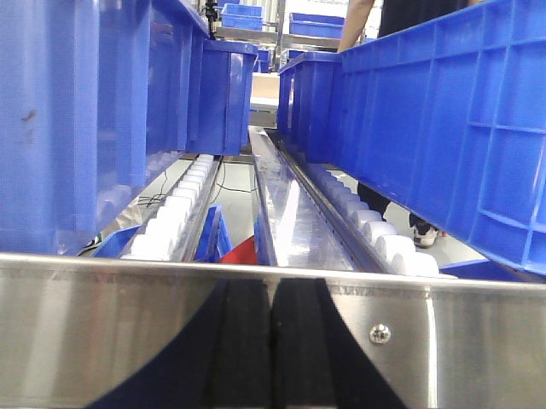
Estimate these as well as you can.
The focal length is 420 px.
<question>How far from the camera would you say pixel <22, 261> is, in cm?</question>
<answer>~18.7 cm</answer>
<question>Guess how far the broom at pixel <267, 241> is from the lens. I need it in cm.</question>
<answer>not in frame</answer>
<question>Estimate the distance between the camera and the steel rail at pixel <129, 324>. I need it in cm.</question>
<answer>~19.0 cm</answer>
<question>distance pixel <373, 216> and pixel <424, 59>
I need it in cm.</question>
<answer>~14.4 cm</answer>
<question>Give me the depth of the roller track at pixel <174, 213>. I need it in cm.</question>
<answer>~33.9 cm</answer>
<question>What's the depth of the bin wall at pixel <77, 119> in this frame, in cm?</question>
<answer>~21.7 cm</answer>
